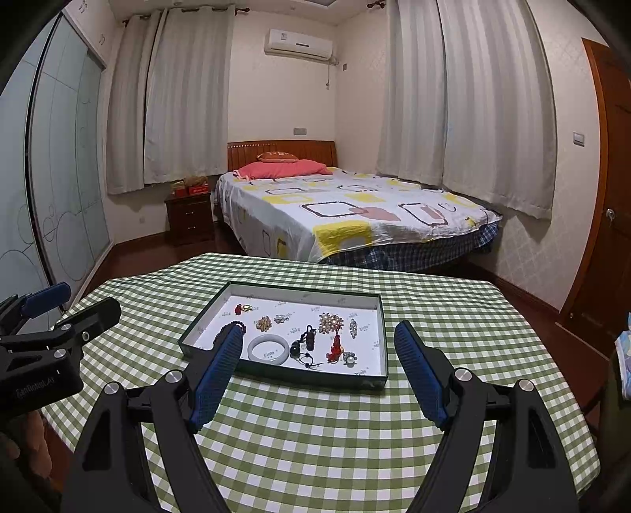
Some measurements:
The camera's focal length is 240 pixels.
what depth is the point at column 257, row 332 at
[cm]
42.3
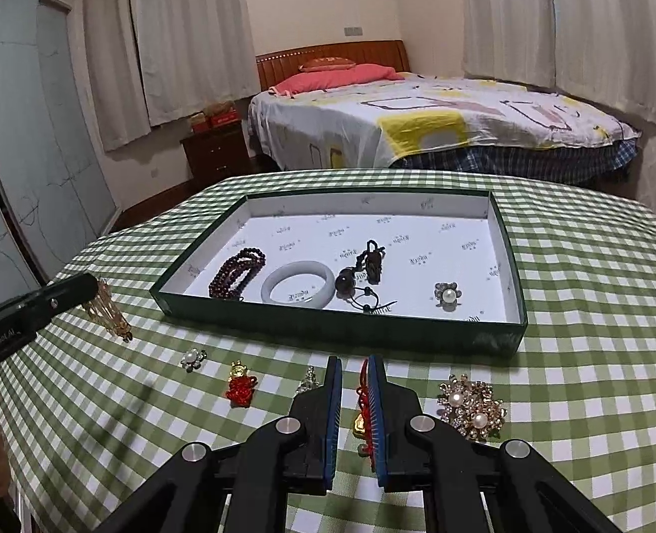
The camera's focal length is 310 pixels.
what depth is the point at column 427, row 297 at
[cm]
25.0
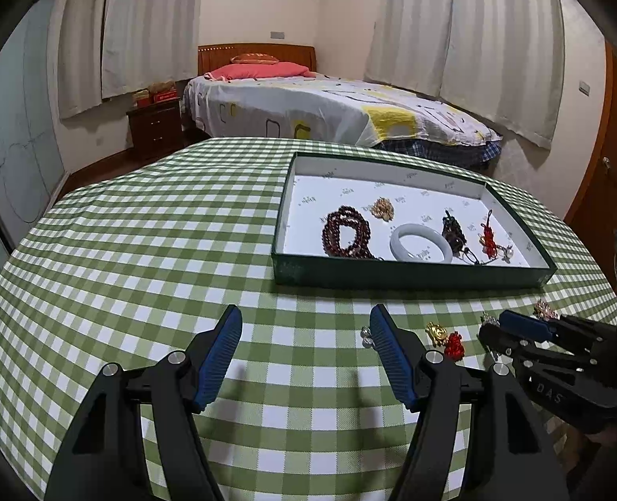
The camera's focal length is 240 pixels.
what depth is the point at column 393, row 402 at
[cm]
12.7
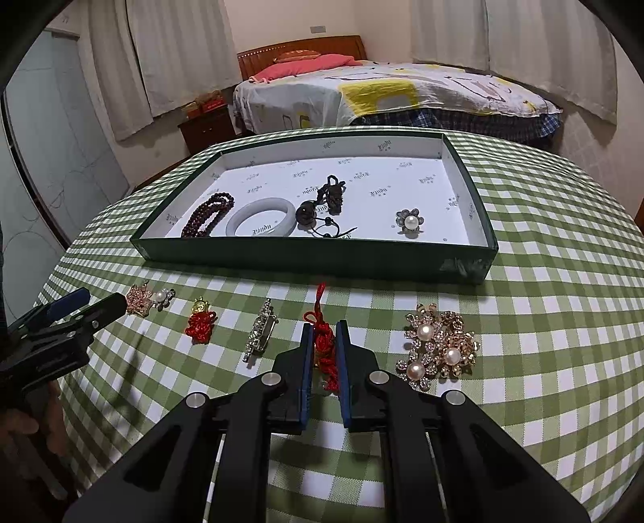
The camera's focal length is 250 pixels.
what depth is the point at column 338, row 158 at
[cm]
30.6
